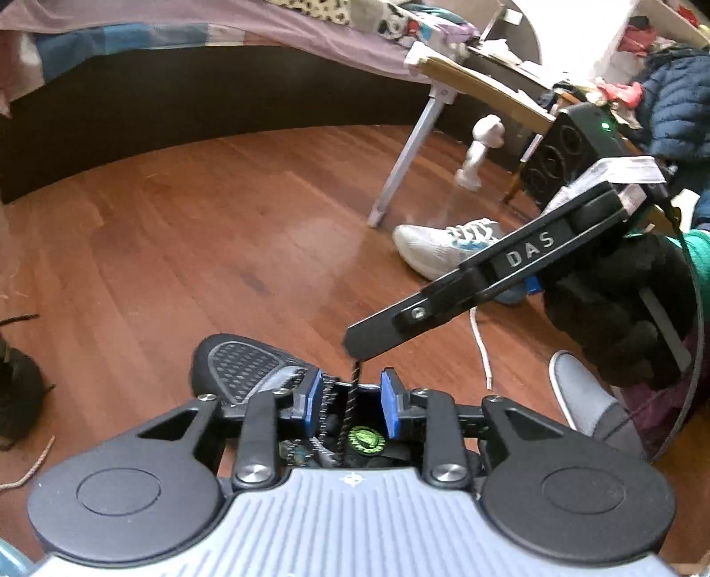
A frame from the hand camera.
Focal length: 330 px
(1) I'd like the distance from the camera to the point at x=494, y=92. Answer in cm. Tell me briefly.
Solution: 33.4 cm from the camera.
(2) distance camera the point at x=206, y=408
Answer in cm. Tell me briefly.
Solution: 8.6 cm from the camera.
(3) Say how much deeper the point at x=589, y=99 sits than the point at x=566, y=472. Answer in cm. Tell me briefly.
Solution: 59.7 cm more distance.
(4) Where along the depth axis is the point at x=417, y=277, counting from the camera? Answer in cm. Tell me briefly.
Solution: It's about 52.0 cm away.
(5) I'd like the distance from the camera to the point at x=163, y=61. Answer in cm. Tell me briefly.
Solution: Roughly 44.6 cm from the viewpoint.
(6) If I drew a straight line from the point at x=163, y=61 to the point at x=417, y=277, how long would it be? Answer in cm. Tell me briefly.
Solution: They're about 64.1 cm apart.
